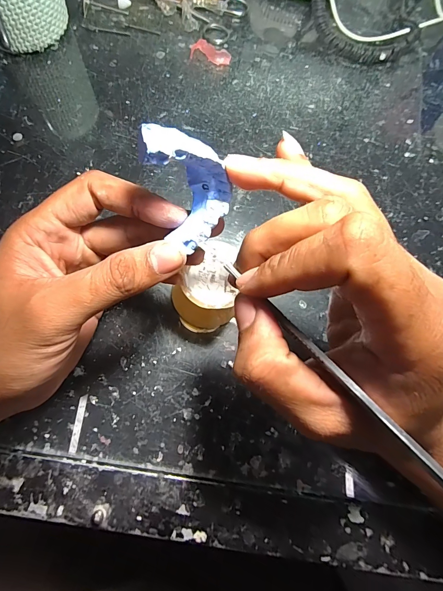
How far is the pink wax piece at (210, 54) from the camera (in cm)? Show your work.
Edges: (190, 46), (231, 59)
True size ≈ 4.3 cm
Size in pixels = √((231 - 190)² + (59 - 46)²) = 43 px
Focal length ≈ 310 px
Distance = focal length · true size / size in pixels = 310 · 4.3 / 43 = 31.0 cm
